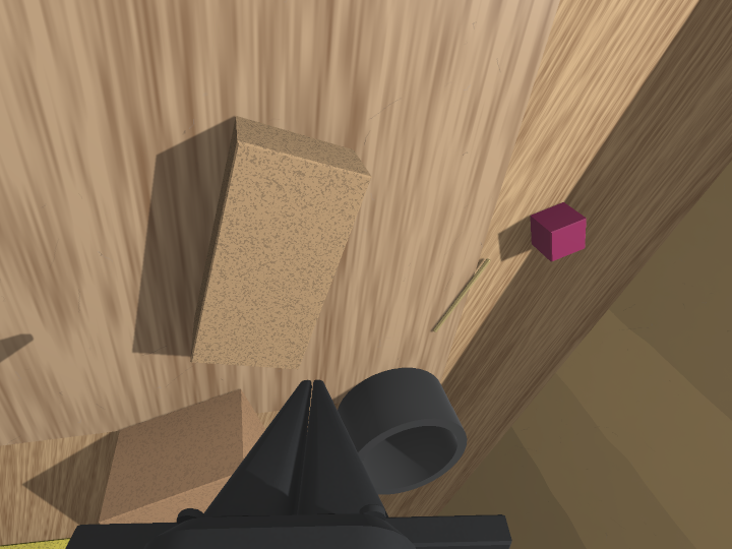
Question: How far is the cube near x=558, y=231 located from the box near x=275, y=245?
Answer: approx. 17 cm

Question: Where along the depth axis is the cube near x=558, y=231, counting from the camera?
Answer: approx. 27 cm

Question: How much distance separates the camera from pixel x=392, y=48?
Answer: approx. 20 cm

Question: Tell me the distance from the viewpoint to the box near x=275, y=245.
Answer: approx. 20 cm

Question: Pixel x=242, y=61 is how far from pixel x=372, y=93?
Answer: approx. 6 cm

Question: depth from camera for pixel x=669, y=3
Answer: approx. 23 cm

Question: Report the depth value at pixel x=446, y=119.
Answer: approx. 23 cm

Question: Please report the distance between the lens and pixel x=346, y=364.
Answer: approx. 32 cm

